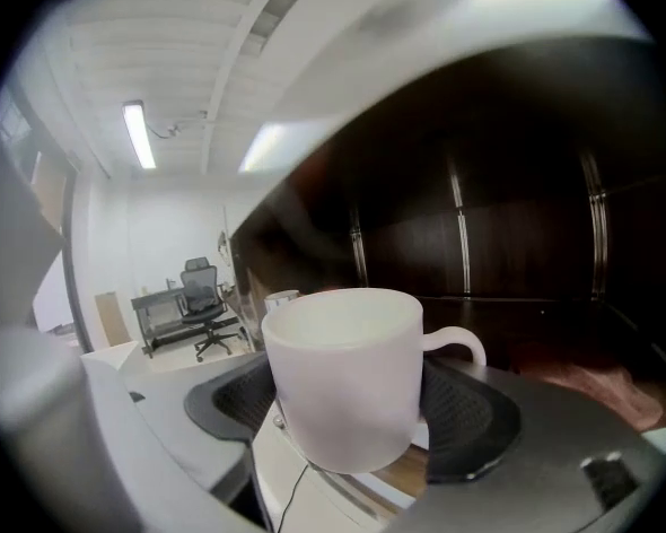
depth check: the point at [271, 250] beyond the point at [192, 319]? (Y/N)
N

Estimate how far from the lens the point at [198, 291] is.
1.97 meters

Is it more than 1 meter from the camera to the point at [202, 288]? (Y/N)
Y

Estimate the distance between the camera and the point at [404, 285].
0.52 meters

